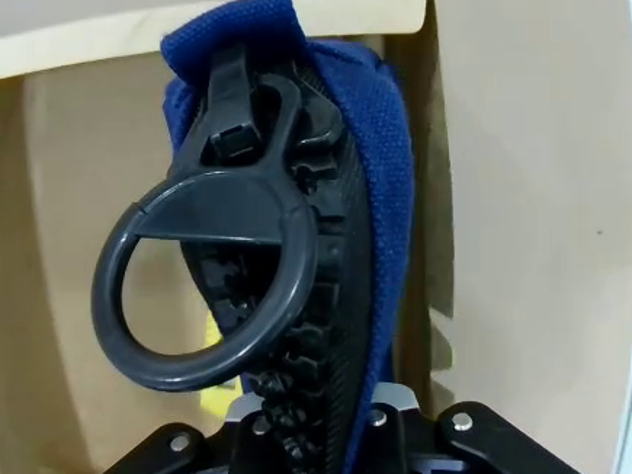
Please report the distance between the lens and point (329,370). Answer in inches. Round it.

3 in.

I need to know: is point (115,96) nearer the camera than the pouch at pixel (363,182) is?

No.

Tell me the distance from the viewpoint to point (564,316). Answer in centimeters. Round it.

26 cm.

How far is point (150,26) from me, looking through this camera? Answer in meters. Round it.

0.14 m.

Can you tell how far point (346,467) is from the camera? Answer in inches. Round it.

4 in.

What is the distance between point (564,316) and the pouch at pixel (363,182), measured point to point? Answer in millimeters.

216 mm.

